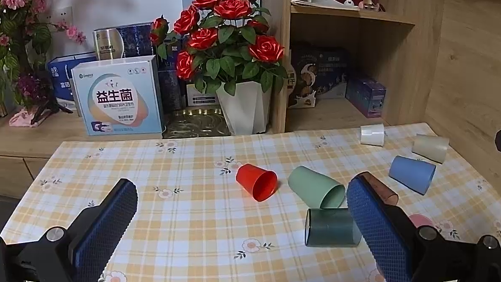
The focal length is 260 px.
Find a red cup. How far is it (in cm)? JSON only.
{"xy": [259, 181], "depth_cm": 53.0}
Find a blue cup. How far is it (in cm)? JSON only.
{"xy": [415, 173], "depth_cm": 47.4}
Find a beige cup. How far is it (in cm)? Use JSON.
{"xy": [429, 146], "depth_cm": 57.6}
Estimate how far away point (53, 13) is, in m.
0.864
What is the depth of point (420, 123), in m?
0.781
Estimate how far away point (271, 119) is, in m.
0.793
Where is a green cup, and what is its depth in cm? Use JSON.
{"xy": [321, 192], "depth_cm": 43.9}
